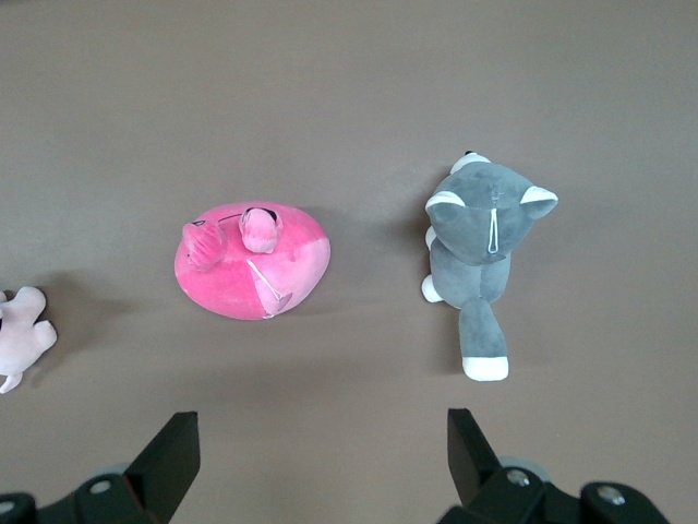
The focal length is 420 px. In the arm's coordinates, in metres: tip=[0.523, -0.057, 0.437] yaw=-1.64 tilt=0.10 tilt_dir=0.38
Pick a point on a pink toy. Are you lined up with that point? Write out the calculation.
Pink toy: pixel (251, 259)
Where the gripper would land: (354, 297)
Error right in the picture ≈ -0.106 m
Error up in the picture ≈ 0.058 m
Picture right, in the arm's axes = (cos(yaw), sin(yaw)) = (cos(-1.64), sin(-1.64)) = (-0.069, -0.998)
Picture up, in the arm's axes = (-sin(yaw), cos(yaw)) = (0.998, -0.069)
Move = error right · picture right + error up · picture up = -0.106 · (-0.069, -0.998) + 0.058 · (0.998, -0.069) = (0.065, 0.102) m
Goal = tip + move = (0.523, -0.057) + (0.065, 0.102) = (0.588, 0.045) m
Distance to move = √(0.065² + 0.102²) = 0.121 m
Lined up (within 0.02 m)? 0.121 ≥ 0.02, so no
